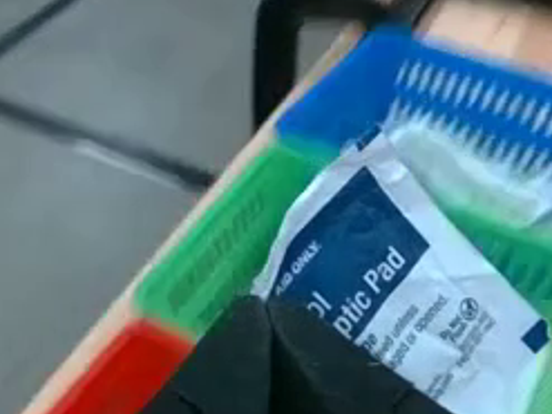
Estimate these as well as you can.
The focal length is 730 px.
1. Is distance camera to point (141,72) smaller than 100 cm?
No.
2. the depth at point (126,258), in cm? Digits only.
154.0
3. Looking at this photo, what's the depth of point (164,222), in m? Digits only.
1.625
